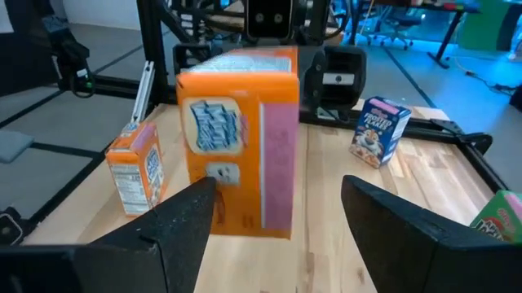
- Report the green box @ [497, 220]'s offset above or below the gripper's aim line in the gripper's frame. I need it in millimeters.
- down: 137 mm
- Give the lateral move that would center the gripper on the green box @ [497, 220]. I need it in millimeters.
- right: 271 mm
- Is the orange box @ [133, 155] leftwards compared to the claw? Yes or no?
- yes
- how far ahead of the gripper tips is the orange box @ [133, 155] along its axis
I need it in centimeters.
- about 20.0 cm
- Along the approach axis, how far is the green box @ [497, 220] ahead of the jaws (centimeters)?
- about 16.5 cm
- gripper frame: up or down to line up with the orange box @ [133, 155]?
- down
